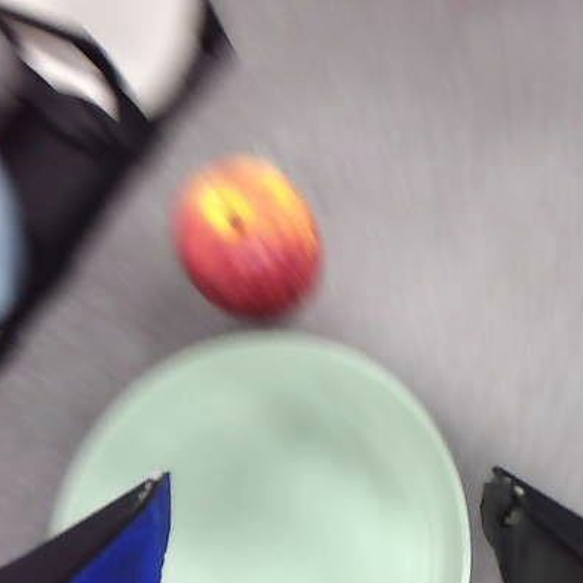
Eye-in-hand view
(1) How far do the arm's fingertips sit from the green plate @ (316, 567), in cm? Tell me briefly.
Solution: Around 20.0 cm to the green plate.
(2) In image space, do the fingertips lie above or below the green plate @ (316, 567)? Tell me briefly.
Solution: The fingertips appear above the green plate @ (316, 567) in the shot.
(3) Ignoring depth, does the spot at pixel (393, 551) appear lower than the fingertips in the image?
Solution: Yes.
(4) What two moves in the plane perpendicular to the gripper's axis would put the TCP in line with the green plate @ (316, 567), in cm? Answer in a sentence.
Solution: Move the gripper 0.6 cm left and 13.3 cm down.
